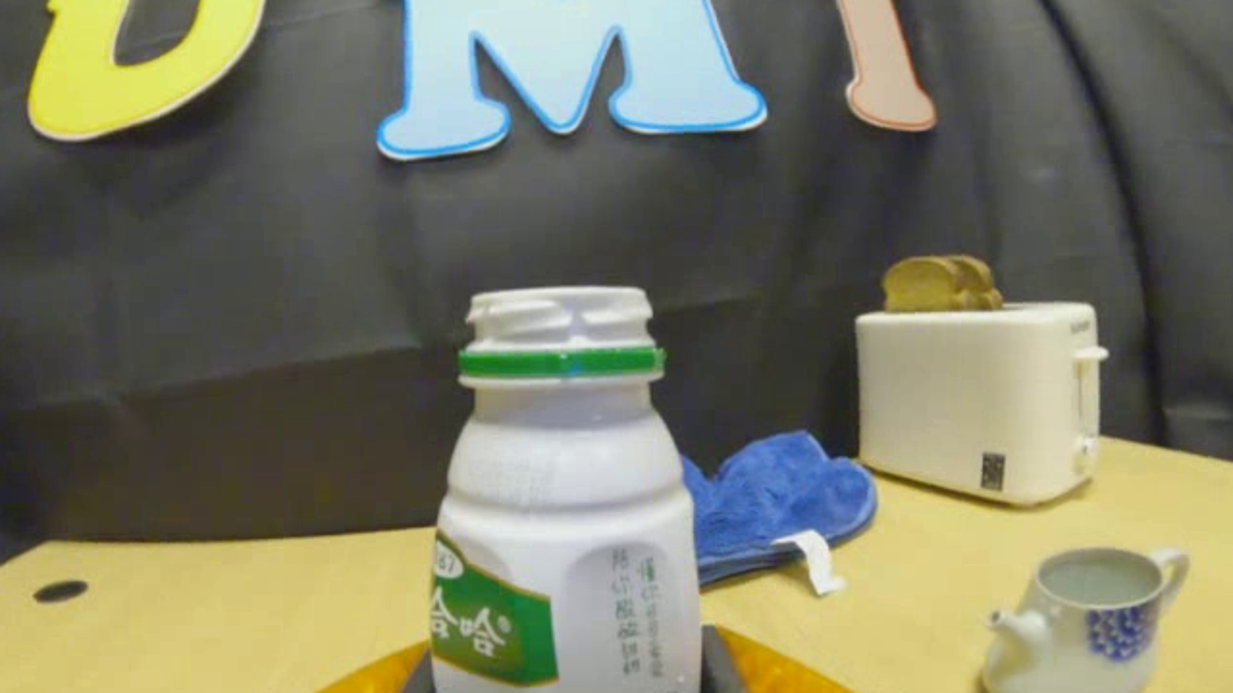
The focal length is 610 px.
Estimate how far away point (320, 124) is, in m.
0.510
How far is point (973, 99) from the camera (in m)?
0.641
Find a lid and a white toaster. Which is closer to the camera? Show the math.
Lid: at (555, 332), depth ≈ 10.5 cm
White toaster: at (975, 376), depth ≈ 43.3 cm
Comparison: 10.5 < 43.3
Closer: lid
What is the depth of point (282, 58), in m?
0.496
